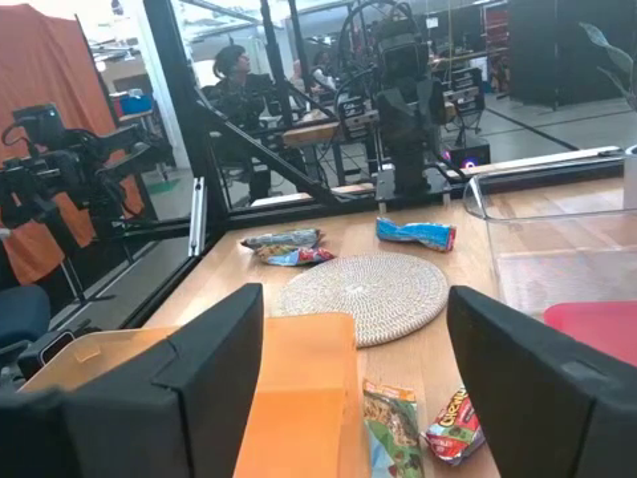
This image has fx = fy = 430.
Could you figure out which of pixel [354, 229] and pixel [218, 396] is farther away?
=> pixel [354, 229]
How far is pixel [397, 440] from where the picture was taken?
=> 26.3 centimeters
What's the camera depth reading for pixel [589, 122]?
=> 388.6 centimeters
